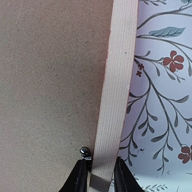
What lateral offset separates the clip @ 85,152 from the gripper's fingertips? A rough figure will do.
Left by 1 centimeter.

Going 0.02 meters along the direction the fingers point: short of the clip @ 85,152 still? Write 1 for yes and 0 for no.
0

